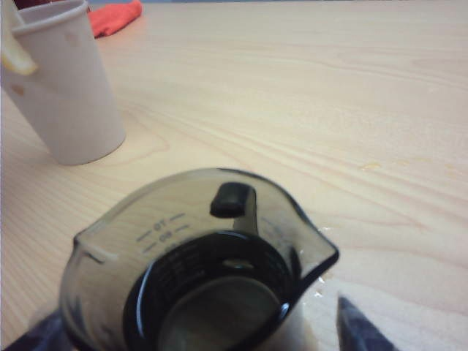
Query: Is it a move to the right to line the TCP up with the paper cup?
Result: No
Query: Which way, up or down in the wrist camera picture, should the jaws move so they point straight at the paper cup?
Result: Up
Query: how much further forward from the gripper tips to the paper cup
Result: 13.4 cm
